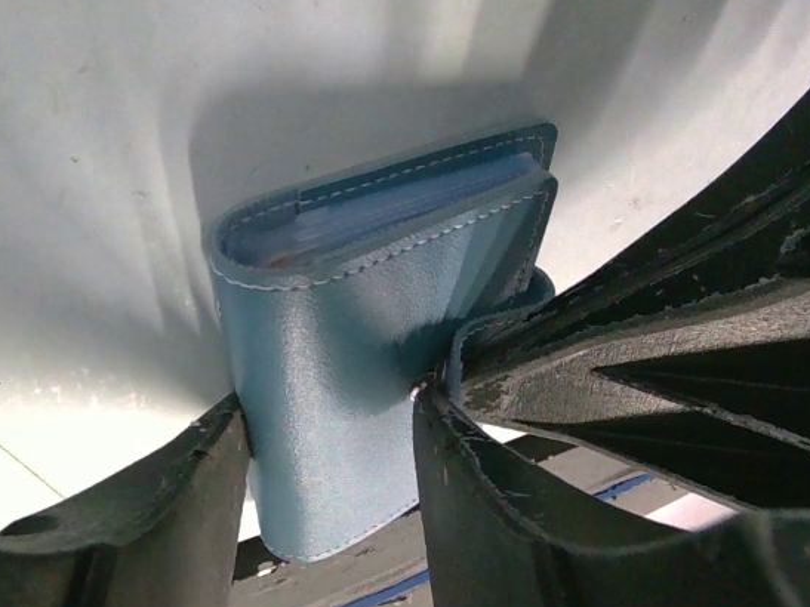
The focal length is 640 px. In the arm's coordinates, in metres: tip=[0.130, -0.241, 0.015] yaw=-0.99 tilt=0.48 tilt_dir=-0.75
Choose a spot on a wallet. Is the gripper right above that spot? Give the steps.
Wallet: pixel (384, 252)
Where the gripper would land: (328, 402)
Gap right in the picture ~ 0.006 m
Gap up in the picture ~ 0.047 m
Picture right, in the arm's axes = (cos(yaw), sin(yaw)) = (cos(-0.99), sin(-0.99)) = (0.549, -0.836)
Picture up, in the arm's axes = (-sin(yaw), cos(yaw)) = (0.836, 0.549)
Move = gap right * picture right + gap up * picture up = 0.006 * (0.549, -0.836) + 0.047 * (0.836, 0.549) = (0.043, 0.021) m
Target = tip + move = (0.130, -0.241) + (0.043, 0.021) = (0.173, -0.220) m
Length of the move = sqrt(0.043**2 + 0.021**2) = 0.048 m
Lined up (within 0.02 m)? 0.048 >= 0.02, so no
